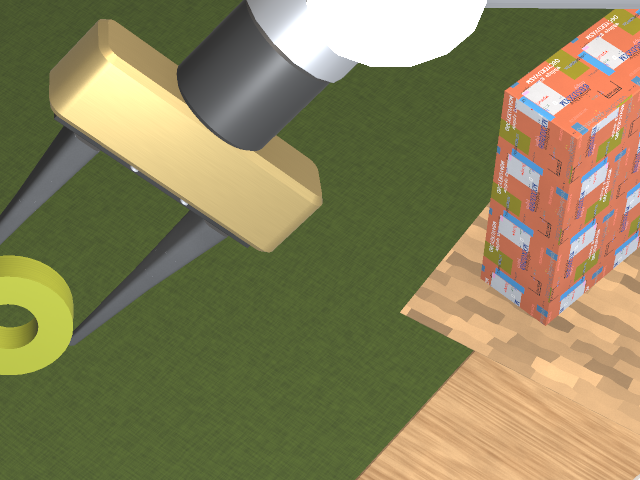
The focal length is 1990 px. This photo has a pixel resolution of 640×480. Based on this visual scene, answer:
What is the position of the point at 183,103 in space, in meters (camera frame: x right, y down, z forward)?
(-0.069, -0.069, 1.014)

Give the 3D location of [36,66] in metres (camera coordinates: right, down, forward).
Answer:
(-0.367, -0.225, 2.581)

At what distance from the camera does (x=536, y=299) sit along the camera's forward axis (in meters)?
1.449

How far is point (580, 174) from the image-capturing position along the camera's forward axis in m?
1.349

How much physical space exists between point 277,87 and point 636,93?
0.417 m

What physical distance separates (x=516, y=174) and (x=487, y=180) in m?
1.085

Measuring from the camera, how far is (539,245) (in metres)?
1.409

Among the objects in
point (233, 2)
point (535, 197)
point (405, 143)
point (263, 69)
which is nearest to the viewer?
point (263, 69)

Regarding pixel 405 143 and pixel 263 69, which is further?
pixel 405 143

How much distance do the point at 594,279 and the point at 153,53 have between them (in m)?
0.552

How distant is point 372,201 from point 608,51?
1.082 metres

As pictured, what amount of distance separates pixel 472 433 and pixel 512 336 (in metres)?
0.093

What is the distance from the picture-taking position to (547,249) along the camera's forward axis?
1.405 m

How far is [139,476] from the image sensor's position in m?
2.163

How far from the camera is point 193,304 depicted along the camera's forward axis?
2324 mm

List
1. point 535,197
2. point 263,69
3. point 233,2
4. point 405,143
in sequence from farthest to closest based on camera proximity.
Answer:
1. point 233,2
2. point 405,143
3. point 535,197
4. point 263,69

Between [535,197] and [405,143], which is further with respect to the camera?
[405,143]

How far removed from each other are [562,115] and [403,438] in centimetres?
25.3

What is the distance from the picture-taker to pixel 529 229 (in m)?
1.408

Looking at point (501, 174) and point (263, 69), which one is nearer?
point (263, 69)

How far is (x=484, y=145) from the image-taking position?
2505 mm

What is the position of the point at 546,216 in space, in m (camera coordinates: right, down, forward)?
(0.157, -0.016, 1.384)

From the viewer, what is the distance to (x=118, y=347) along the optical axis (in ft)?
7.478
